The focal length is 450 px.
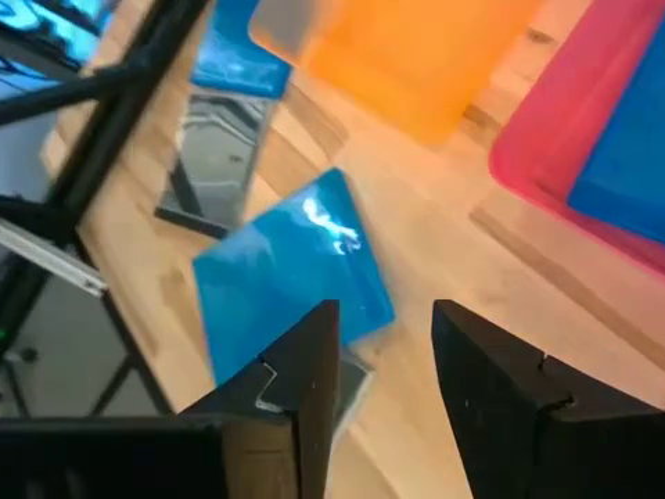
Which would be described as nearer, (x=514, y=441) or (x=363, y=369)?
(x=514, y=441)

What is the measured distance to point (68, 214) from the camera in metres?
0.580

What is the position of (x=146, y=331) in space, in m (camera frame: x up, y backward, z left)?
(-0.088, -0.489, 0.199)

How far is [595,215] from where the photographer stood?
0.816 ft

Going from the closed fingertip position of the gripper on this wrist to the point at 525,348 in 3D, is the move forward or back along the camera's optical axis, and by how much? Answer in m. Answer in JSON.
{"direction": "back", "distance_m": 0.032}

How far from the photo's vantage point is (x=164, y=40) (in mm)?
517

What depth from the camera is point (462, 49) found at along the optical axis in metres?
0.330

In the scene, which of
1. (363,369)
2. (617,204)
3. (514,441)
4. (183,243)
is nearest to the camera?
(514,441)

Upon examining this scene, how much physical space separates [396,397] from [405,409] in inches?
0.40

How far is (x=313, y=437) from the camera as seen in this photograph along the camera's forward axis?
0.072m

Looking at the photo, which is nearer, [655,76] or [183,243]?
[655,76]

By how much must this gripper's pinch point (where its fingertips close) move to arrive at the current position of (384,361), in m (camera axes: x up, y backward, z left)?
(-0.064, -0.222, -0.023)

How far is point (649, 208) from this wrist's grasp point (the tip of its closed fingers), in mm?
203

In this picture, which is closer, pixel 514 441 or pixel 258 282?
pixel 514 441

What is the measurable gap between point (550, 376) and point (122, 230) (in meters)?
0.552

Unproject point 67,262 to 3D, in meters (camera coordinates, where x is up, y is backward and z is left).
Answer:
(-0.015, -0.538, 0.310)

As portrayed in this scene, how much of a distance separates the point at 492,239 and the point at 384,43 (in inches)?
7.46

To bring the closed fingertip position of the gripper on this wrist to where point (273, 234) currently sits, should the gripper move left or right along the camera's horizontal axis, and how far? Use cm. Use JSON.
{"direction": "left", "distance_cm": 6.7}

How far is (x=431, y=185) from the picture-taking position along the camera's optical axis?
329 millimetres

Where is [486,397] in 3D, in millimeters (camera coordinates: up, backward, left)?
(-24, -73, -26)

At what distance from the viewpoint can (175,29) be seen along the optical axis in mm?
514

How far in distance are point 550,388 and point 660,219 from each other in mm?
223

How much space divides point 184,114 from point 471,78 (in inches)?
12.58

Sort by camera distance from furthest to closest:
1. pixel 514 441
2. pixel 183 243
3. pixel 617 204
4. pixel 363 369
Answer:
pixel 183 243
pixel 363 369
pixel 617 204
pixel 514 441

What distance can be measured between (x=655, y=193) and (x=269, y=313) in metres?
0.286

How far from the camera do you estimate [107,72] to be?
0.511 m

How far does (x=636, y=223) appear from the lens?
23.5 centimetres
